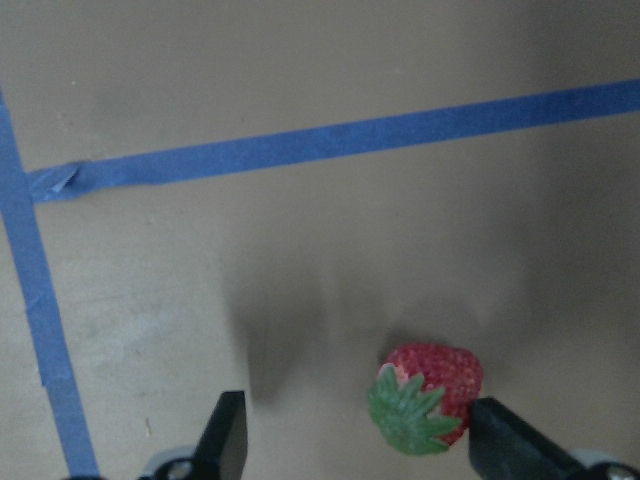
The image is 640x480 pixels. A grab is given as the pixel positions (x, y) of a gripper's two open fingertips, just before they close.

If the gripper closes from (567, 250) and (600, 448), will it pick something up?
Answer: No

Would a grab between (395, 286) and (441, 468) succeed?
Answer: Yes

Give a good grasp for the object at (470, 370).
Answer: [[355, 342], [475, 416]]

